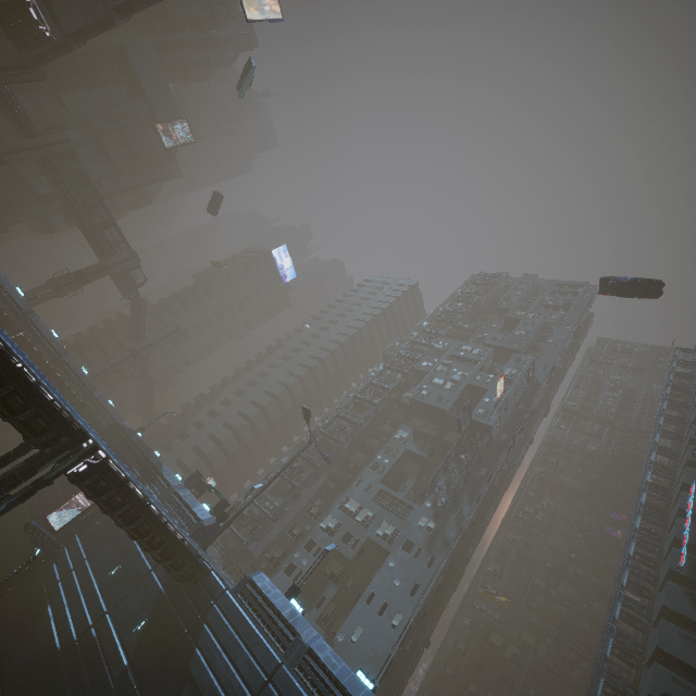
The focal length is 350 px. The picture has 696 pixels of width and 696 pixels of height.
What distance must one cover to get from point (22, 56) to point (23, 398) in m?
49.0

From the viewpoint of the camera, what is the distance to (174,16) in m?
72.6

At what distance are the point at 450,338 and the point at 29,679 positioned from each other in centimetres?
6179

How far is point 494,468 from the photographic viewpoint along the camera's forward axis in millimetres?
40969

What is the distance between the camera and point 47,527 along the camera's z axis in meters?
30.9

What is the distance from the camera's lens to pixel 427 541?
35.8 m

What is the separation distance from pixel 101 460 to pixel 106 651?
1375cm

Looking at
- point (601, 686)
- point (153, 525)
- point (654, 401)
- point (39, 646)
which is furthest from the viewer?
point (654, 401)

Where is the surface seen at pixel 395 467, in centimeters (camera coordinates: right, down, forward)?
(613, 1543, 4509)

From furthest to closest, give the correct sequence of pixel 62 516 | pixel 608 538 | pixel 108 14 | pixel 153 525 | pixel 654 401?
pixel 654 401 > pixel 608 538 > pixel 108 14 > pixel 62 516 > pixel 153 525

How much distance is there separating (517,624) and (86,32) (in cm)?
8890

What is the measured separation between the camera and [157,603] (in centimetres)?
2297

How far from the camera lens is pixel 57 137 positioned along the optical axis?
4684 centimetres

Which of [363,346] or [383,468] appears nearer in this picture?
[383,468]

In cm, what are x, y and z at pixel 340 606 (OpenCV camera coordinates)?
(-74, 2711, 3653)

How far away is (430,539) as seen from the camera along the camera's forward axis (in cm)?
3584

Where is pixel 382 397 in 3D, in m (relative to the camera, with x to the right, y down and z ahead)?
(5.06, 7.30, 51.38)

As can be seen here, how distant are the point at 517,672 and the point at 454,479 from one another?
26240 mm

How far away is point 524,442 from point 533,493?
19703 mm

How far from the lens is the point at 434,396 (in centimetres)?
4866

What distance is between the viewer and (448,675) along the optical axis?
45375 millimetres

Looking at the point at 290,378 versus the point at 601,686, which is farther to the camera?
the point at 290,378
